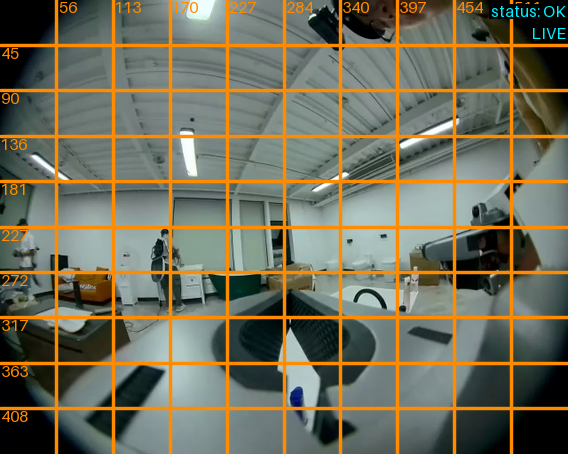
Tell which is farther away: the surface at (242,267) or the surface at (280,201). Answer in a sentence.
Of the surface at (242,267) and the surface at (280,201), the one farther from the camera is the surface at (280,201).
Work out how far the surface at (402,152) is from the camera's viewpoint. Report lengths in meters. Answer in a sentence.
In this image, the depth of the surface at (402,152) is roughly 2.33 m.
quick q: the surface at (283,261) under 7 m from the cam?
yes
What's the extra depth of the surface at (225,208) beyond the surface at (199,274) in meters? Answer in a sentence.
Along the optical axis, the surface at (225,208) is offset behind the surface at (199,274) by 1.11 m.
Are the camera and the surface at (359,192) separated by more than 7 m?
no
